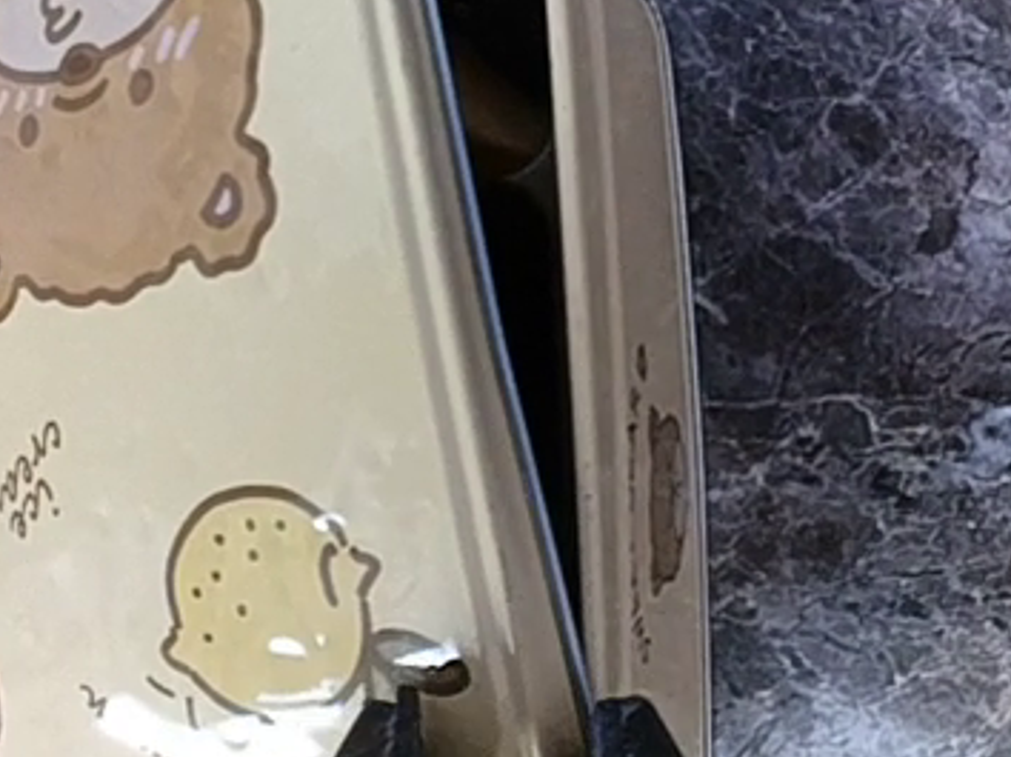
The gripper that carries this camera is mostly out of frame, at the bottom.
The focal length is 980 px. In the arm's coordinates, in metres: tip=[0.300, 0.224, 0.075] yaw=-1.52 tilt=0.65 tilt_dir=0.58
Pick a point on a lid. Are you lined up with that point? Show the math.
Lid: pixel (118, 441)
Going straight down, the gripper lands at: (505, 741)
Gap right in the image ≈ -0.052 m
Gap up in the image ≈ 0.030 m
Image right, in the arm's axes = (cos(yaw), sin(yaw)) = (cos(-1.52), sin(-1.52)) = (0.051, -0.999)
Image up, in the arm's axes = (-sin(yaw), cos(yaw)) = (0.999, 0.051)
Move = gap right * image right + gap up * image up = -0.052 * (0.051, -0.999) + 0.030 * (0.999, 0.051) = (0.027, 0.053) m
Target = tip + move = (0.300, 0.224) + (0.027, 0.053) = (0.327, 0.277) m
Length of the move = sqrt(0.027^2 + 0.053^2) = 0.059 m
Lined up (within 0.02 m)? 0.059 >= 0.02, so no
